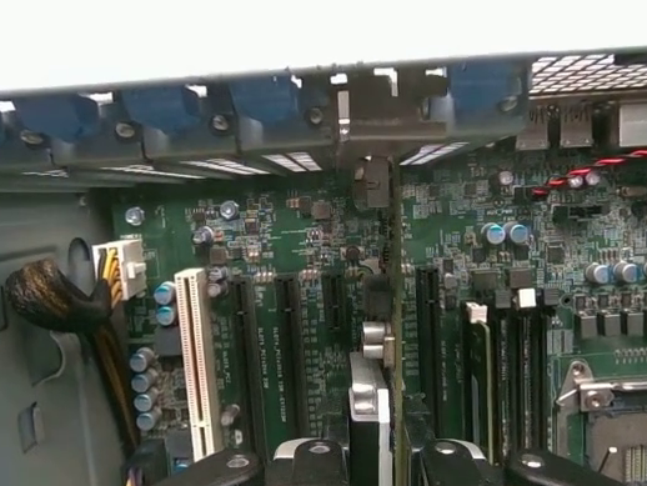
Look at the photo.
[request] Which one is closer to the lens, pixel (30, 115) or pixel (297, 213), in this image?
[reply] Pixel (30, 115)
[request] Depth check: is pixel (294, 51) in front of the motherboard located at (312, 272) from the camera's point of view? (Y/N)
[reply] Y
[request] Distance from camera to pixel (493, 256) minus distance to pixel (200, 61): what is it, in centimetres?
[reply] 14.9 cm
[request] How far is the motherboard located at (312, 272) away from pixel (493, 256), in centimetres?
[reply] 8.0 cm
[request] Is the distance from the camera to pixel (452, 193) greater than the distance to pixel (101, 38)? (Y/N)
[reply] Y
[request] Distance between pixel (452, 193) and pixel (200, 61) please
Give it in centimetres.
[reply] 16.4 cm
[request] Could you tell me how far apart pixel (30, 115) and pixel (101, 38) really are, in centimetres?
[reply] 4.1 cm
